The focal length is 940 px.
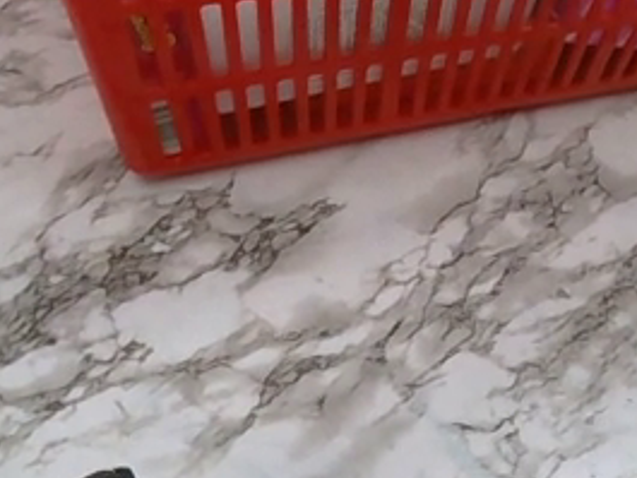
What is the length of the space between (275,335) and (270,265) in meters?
0.040

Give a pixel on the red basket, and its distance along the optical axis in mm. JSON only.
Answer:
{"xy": [457, 32], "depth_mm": 452}

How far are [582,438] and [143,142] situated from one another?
0.241 meters

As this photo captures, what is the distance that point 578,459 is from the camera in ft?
1.295

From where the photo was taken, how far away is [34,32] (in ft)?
1.815

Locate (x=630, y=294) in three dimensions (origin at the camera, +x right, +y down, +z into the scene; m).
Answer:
(0.154, 0.027, 0.452)

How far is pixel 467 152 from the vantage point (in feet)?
1.666

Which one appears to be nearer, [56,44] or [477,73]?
[477,73]

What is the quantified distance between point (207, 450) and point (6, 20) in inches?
11.37

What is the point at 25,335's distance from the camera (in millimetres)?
431

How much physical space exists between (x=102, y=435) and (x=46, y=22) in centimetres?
26.1

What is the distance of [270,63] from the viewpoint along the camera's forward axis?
43.6 centimetres

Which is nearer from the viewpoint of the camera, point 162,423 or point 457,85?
point 162,423

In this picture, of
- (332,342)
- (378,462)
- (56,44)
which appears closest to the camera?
(378,462)

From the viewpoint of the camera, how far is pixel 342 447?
1.304 feet

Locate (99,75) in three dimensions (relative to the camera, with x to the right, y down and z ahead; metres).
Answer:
(-0.089, -0.066, 0.416)

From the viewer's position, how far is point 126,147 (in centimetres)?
46.0

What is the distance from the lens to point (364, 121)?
48.9 centimetres
